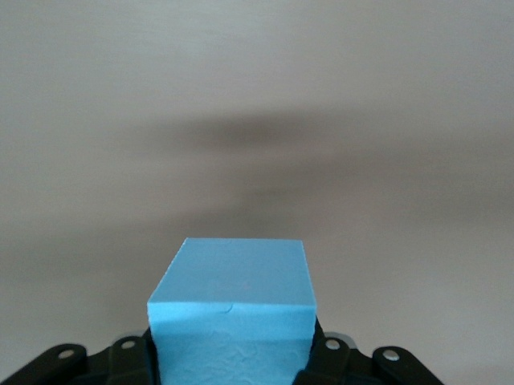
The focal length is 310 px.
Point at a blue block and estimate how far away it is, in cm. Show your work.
Position in the image: (233, 302)
Edges: (148, 311), (315, 311)
Span in the image = 315 - 148 = 167 px
True span: about 6.1 cm
Depth = focal length * true span / span in the image = 310 * 6.1 / 167 = 11.3 cm
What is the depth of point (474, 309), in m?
0.40
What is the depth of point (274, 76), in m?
0.27
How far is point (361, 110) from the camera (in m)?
0.28
